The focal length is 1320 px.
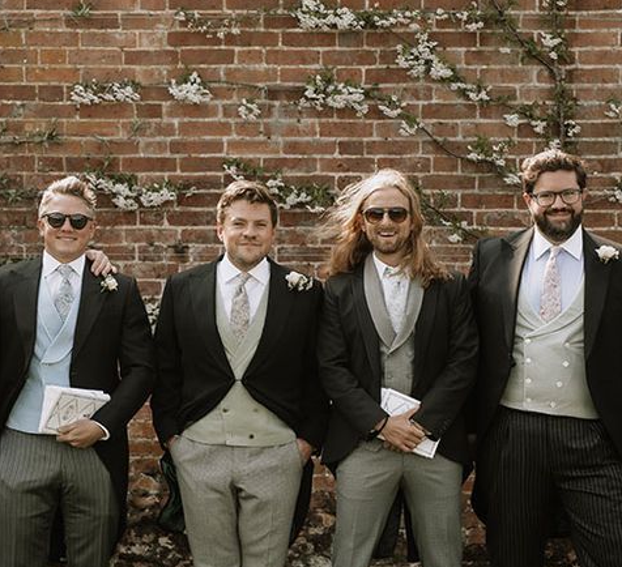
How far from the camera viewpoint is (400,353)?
195 inches

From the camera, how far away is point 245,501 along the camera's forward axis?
16.4 feet

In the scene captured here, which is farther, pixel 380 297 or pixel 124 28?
pixel 124 28

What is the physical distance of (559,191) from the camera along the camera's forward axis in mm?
4888

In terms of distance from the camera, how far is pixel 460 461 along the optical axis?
16.3 ft

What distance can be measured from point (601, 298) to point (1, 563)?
2.47m

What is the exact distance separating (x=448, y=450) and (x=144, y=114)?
2723 mm

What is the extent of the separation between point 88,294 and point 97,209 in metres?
1.77

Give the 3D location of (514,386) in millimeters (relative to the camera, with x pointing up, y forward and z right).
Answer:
(-386, 4921, 765)

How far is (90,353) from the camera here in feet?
16.4

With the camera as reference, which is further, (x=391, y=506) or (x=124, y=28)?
(x=124, y=28)

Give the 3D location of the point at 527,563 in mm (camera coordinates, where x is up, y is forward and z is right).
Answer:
(-1077, 4995, 830)

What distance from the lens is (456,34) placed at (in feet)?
21.8

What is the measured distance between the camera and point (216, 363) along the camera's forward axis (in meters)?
4.99

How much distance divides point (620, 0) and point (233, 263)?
2.73m

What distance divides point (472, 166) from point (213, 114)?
134 cm

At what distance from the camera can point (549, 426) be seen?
4.86m

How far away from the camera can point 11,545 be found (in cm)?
499

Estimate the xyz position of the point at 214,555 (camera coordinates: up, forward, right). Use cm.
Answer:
(-104, 501, -37)

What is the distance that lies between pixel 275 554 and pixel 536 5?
317 cm
